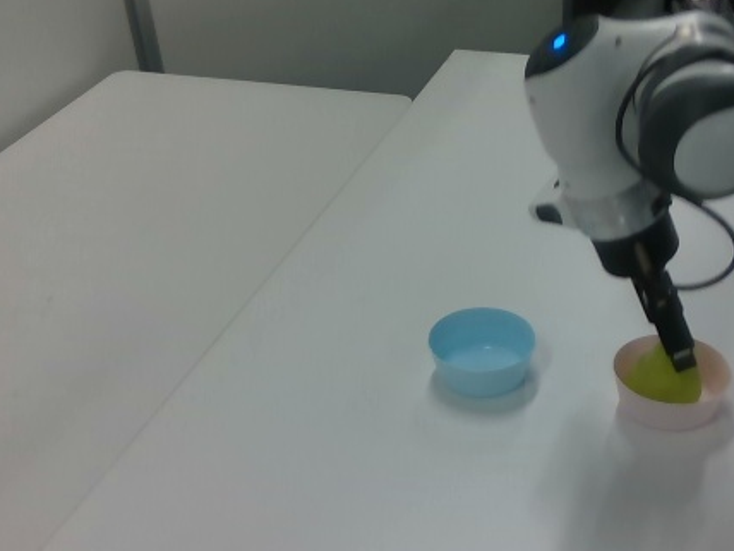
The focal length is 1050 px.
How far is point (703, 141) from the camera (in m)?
0.760
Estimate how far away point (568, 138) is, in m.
0.862
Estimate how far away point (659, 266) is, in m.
0.948
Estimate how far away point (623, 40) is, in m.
0.832
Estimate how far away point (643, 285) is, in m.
0.962
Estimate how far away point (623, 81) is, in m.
0.847
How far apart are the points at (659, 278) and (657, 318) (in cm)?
3.9
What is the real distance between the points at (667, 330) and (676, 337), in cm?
2.6
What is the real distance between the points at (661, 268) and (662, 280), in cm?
1.3
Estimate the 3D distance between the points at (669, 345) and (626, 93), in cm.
24.0
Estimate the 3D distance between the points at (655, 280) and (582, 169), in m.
0.140
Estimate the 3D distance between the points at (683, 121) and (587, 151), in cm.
11.7
